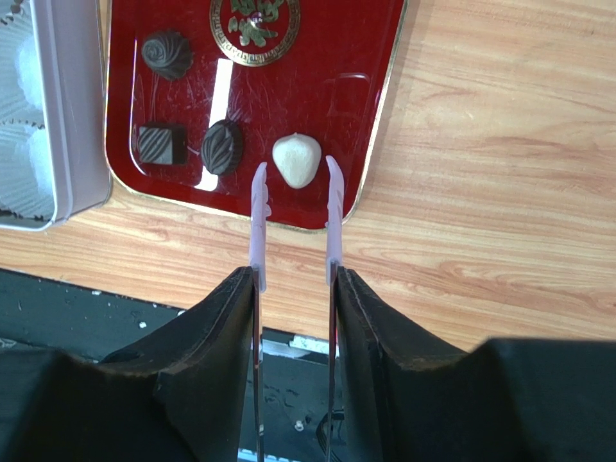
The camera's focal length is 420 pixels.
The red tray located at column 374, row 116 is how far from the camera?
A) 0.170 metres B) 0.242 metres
B) 0.242 metres
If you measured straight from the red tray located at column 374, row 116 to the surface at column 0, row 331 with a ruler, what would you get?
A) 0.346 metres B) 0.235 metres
A) 0.346 metres
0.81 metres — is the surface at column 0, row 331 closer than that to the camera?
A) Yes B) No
A) Yes
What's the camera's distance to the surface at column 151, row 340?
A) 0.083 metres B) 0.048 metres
A) 0.083 metres
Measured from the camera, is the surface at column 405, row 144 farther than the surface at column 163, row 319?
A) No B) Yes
A) No
